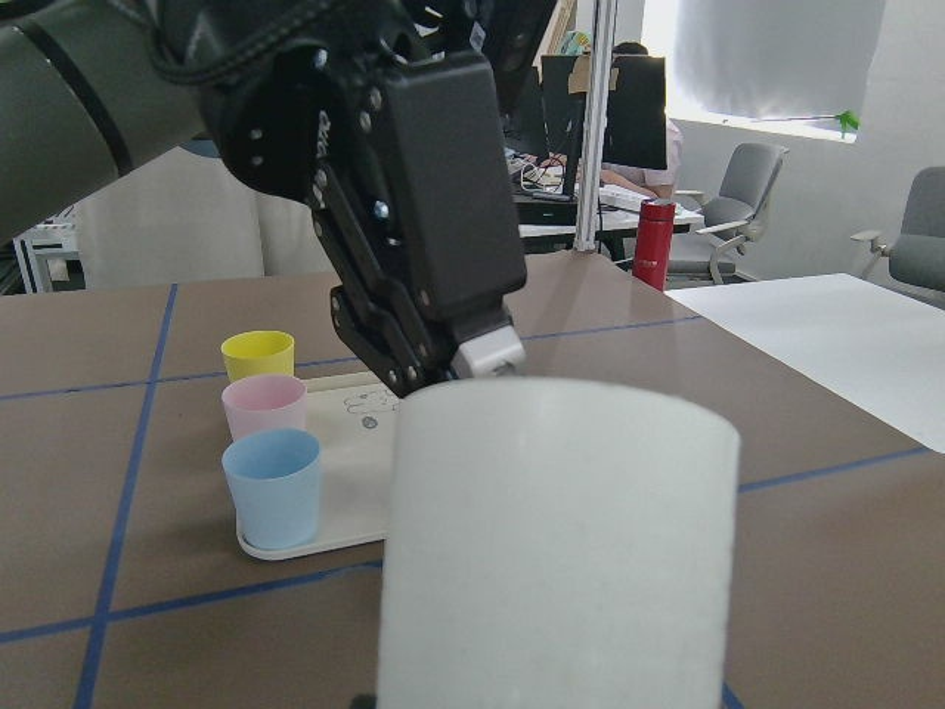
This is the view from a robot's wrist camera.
Question: How wide does the cup at (270, 466) measure? (in mm) Return JSON.
Answer: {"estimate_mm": 68}

Question: How far from the camera would you say the cup at (270, 466) is? (in mm) Return JSON.
Answer: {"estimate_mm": 576}

Question: Estimate the actual length of the cup at (270, 466). (in mm) Return JSON.
Answer: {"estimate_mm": 97}

